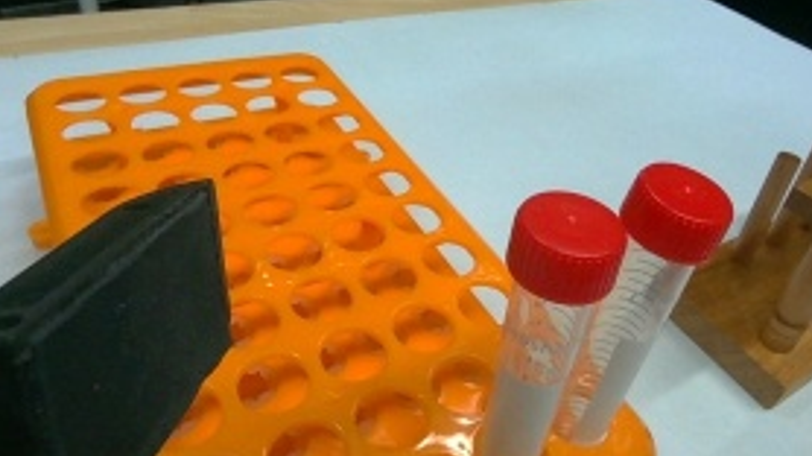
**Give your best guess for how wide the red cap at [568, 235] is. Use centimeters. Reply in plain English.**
A gripper closing on the red cap at [568, 235] needs an opening of about 1.9 centimeters.

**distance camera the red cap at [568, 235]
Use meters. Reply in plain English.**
The distance from the camera to the red cap at [568, 235] is 0.109 meters.

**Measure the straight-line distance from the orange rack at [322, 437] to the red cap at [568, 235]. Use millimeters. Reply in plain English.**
Measured point to point, the orange rack at [322, 437] and the red cap at [568, 235] are 90 millimeters apart.

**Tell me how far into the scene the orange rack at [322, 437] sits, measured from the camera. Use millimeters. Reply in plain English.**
Measured from the camera, the orange rack at [322, 437] is 157 millimeters away.

